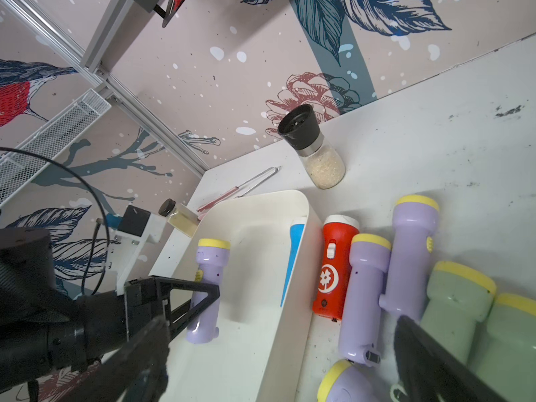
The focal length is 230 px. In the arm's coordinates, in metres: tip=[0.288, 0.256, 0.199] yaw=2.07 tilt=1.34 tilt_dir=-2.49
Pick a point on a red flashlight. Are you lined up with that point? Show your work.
Red flashlight: pixel (334, 271)
Going straight down, the gripper lands at: (397, 398)
Offset right in the image ≈ -0.025 m
Offset up in the image ≈ 0.108 m
Image right, in the arm's axes = (cos(yaw), sin(yaw)) = (cos(2.07), sin(2.07)) = (-0.479, 0.878)
Image up, in the arm's axes = (-sin(yaw), cos(yaw)) = (-0.878, -0.479)
Move = offset right * image right + offset up * image up = -0.025 * (-0.479, 0.878) + 0.108 * (-0.878, -0.479) = (-0.083, -0.074) m
Target = tip + move = (0.288, 0.256) + (-0.083, -0.074) = (0.205, 0.182) m
Distance to move = sqrt((-0.083)^2 + (-0.074)^2) = 0.111 m
Lined up (within 0.02 m)? 0.111 >= 0.02, so no
